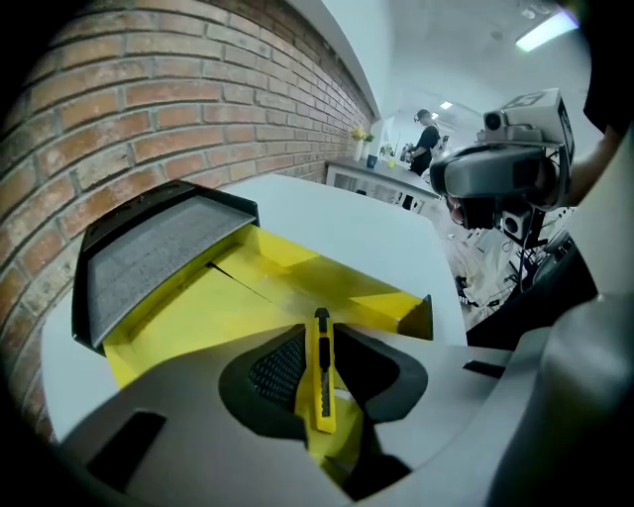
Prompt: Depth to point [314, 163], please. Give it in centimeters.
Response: 83.8cm

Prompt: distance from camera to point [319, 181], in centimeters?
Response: 101.3cm

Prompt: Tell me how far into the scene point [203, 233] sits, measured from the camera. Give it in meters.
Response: 0.132m

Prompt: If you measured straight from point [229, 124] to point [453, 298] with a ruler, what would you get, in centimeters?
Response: 63.3cm

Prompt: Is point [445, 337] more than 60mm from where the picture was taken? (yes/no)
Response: yes

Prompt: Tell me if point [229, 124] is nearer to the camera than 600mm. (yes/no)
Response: yes

